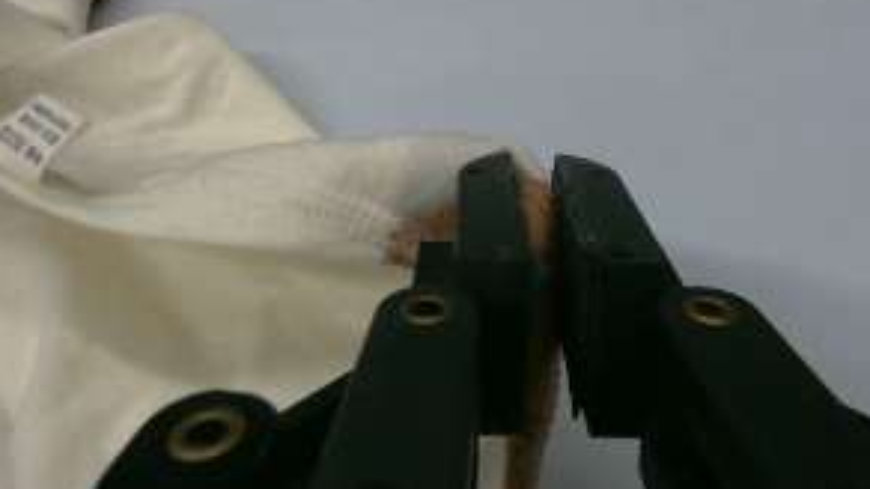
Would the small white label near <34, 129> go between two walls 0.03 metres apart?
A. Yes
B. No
A
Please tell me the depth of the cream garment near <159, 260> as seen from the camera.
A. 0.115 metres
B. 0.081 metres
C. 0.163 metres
C
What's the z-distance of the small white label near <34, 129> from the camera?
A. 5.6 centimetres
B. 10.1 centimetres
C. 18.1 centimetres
C
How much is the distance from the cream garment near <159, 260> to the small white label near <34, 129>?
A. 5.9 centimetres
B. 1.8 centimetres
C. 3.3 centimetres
A
